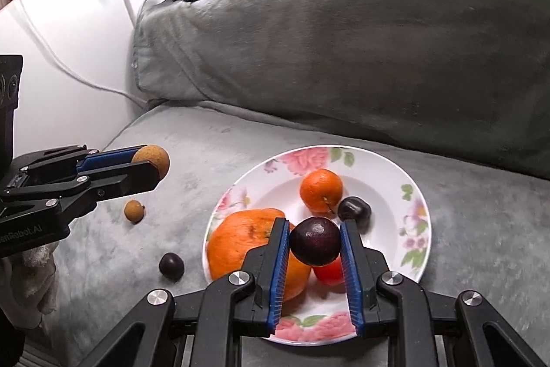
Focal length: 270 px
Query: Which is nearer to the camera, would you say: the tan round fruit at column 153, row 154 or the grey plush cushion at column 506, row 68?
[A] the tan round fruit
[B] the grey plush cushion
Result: A
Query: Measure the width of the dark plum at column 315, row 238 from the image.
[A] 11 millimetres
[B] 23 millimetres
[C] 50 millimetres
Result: B
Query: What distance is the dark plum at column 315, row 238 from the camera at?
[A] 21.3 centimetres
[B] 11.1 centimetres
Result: B
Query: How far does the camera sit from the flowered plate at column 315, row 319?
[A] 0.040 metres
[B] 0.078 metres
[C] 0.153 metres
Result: C
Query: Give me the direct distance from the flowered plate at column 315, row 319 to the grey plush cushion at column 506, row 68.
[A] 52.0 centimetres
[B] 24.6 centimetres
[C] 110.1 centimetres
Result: B
